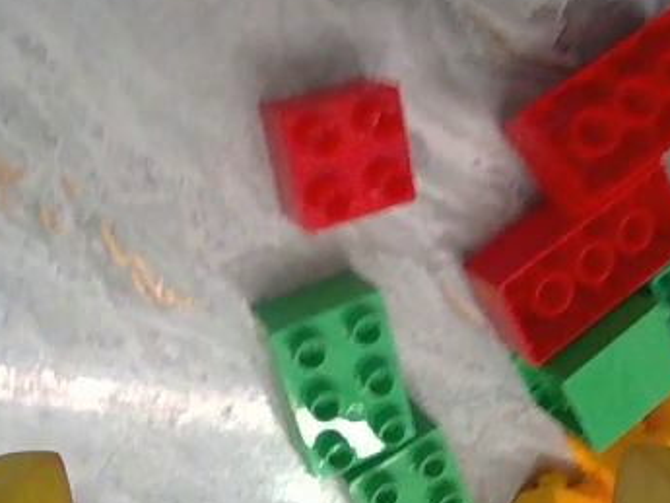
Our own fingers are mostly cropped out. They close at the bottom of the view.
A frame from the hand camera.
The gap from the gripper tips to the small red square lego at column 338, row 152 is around 10.3 centimeters.
